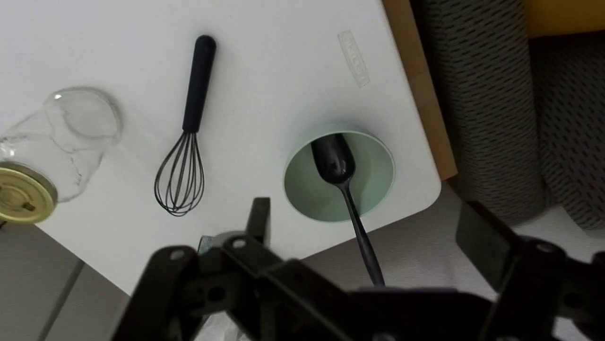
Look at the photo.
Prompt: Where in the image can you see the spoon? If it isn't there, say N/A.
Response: (336, 166)

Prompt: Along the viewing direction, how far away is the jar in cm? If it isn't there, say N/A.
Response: 33.8 cm.

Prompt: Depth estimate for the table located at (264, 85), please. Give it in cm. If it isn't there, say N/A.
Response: 45.2 cm.

